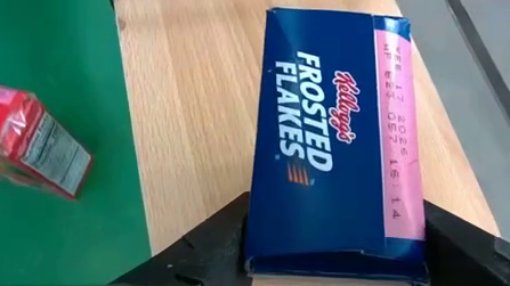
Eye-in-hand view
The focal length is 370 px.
Query: From this photo, how wide is the blue cereal box at (336, 140)? Report lengths in cm.
Result: ~3.9 centimetres
Query: Give me the depth of the blue cereal box at (336, 140). Report lengths in cm.
Result: ~8.6 centimetres
